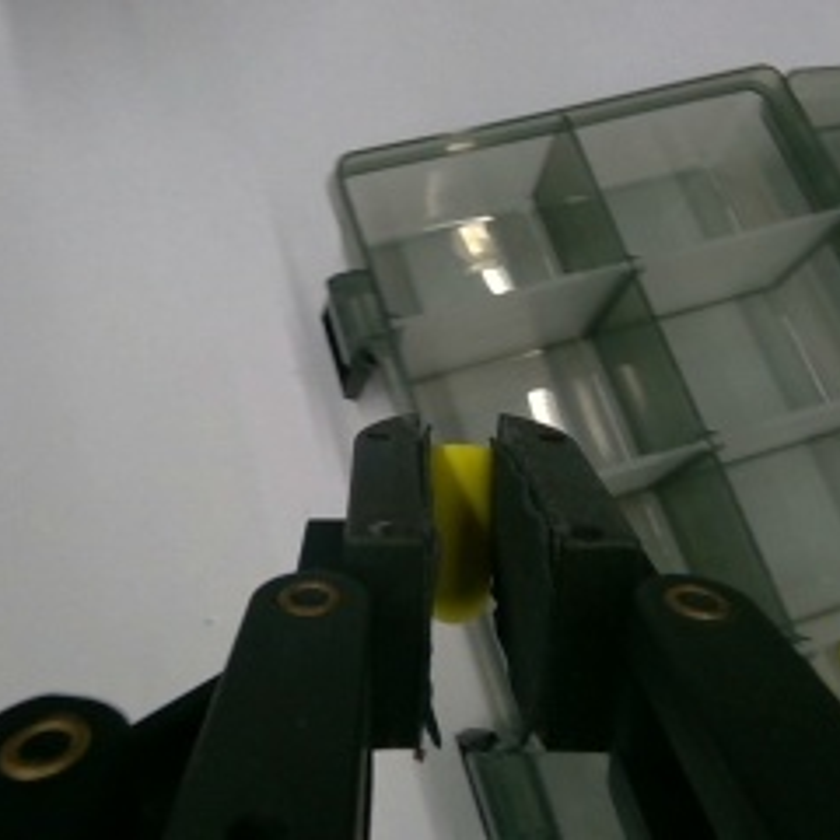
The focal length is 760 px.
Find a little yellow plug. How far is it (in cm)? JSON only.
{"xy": [460, 463], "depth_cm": 9.0}
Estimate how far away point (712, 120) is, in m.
0.223
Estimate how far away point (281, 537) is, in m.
0.206
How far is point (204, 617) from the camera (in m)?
0.199
